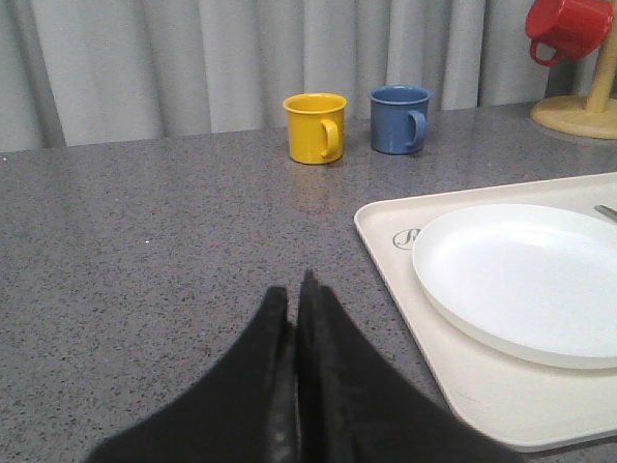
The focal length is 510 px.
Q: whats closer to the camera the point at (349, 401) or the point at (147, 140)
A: the point at (349, 401)
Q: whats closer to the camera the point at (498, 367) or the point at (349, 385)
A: the point at (349, 385)
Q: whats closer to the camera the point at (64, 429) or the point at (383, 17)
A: the point at (64, 429)
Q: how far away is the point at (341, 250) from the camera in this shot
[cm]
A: 44.8 centimetres
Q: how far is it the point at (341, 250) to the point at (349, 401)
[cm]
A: 37.6 centimetres
